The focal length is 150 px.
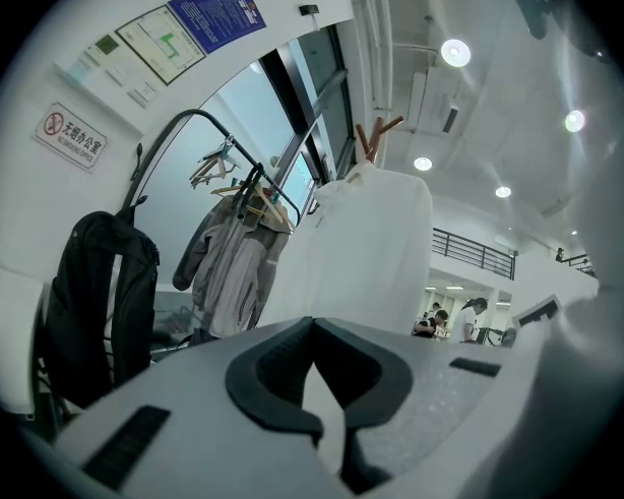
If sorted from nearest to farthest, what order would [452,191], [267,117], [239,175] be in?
1. [239,175]
2. [267,117]
3. [452,191]

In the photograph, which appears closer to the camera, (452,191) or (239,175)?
(239,175)

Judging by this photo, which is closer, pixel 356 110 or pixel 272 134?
pixel 272 134

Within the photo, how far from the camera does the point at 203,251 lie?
0.73 meters

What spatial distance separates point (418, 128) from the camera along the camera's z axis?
2.82 metres

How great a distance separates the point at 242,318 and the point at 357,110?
3905mm

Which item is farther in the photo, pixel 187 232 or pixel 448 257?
pixel 448 257

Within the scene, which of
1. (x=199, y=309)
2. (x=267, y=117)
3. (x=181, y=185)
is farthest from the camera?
(x=267, y=117)

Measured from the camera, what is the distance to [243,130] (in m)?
0.90

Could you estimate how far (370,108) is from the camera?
7.955 ft

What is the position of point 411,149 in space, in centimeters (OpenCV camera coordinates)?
(289.8, -289.3, 351.9)

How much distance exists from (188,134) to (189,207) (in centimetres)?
37.7

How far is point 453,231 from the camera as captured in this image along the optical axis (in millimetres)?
3950

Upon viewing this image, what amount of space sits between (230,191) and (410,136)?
4832 mm

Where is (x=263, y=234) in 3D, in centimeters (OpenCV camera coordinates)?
(-25.5, -8.0, 78.9)

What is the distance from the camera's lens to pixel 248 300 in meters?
0.77

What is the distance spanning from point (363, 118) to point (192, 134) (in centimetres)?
349.2

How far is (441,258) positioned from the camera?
396.0 centimetres

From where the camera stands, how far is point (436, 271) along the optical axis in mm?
4001

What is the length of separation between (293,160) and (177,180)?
42.41 inches

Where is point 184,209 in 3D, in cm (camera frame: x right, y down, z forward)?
(-67.4, -20.4, 66.0)

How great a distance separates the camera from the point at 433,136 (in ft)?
9.15

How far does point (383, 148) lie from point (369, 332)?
15.554 feet
